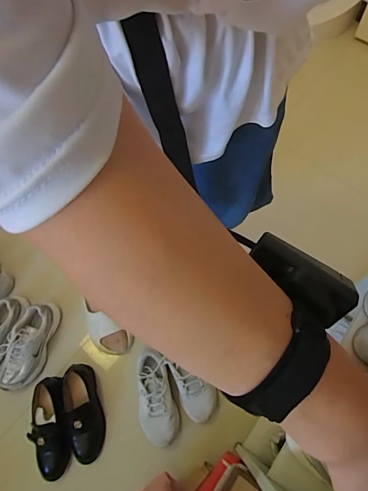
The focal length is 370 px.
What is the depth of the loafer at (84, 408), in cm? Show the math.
Edges: (73, 364), (94, 461)
Physical size ≈ 25.6 cm
Size in pixels = √((94 − 73)² + (461 − 364)²) = 99 px
Distance = focal length × physical size / size in pixels = 370 × 25.6 / 99 = 95.7 cm
